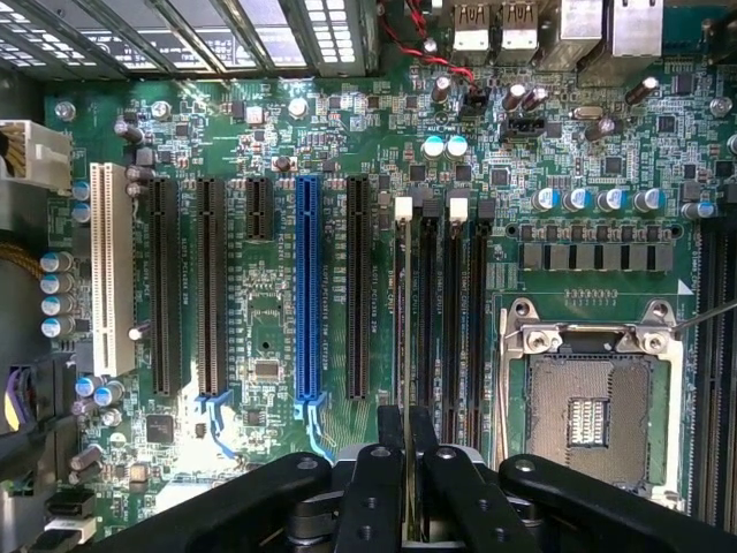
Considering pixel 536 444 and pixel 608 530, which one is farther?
pixel 536 444

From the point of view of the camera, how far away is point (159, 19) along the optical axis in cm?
14.3

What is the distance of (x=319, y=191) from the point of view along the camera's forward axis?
184 mm

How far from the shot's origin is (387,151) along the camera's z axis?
187mm

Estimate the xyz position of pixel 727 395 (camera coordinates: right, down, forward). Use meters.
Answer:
(0.148, 0.047, 0.184)

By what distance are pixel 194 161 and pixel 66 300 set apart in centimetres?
8.1

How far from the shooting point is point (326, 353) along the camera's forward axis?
0.19 metres

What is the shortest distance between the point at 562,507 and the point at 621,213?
134 mm

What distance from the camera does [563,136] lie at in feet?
0.60

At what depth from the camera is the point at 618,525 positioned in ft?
0.27

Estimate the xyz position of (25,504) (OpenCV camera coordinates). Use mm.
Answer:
(-147, 96, 193)

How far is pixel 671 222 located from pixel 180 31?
0.20 m

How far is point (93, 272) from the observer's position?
179 mm

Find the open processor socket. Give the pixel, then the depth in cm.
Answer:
[593, 403], 18.6 cm

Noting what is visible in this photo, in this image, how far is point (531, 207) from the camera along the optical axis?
18.5 cm

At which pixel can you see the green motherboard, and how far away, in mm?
(278, 115), 189 mm

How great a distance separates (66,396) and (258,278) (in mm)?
97

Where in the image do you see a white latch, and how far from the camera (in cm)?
(403, 207), 17.0 cm

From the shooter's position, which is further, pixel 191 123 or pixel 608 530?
pixel 191 123

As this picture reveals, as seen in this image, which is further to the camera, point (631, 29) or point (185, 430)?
point (185, 430)
